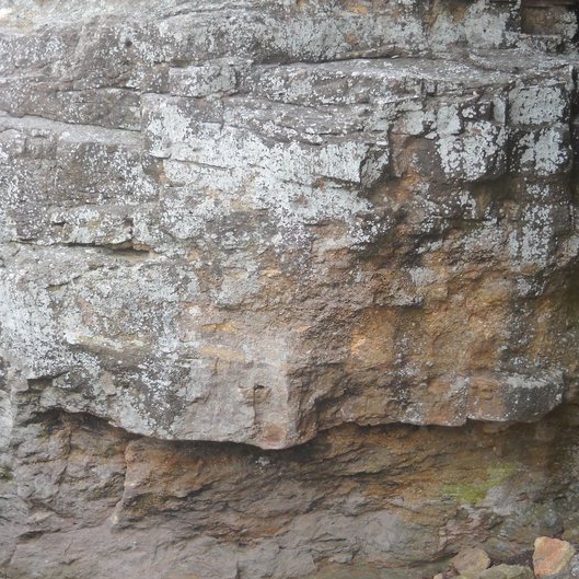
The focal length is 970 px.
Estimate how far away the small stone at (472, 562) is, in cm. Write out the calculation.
Endpoints: (450, 565), (488, 555)
True span ≈ 23.2 cm
Span in pixels = √((488 - 450)² + (565 - 555)²) = 39 px
Distance from the camera = focal length × true span / span in pixels = 970 × 23.2 / 39 = 577.0 cm
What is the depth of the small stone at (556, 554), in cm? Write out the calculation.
Endpoints: (532, 555), (574, 555)
True span ≈ 23.7 cm
Span in pixels = 574 - 532 = 42 px
Distance from the camera = focal length × true span / span in pixels = 970 × 23.7 / 42 = 547.4 cm
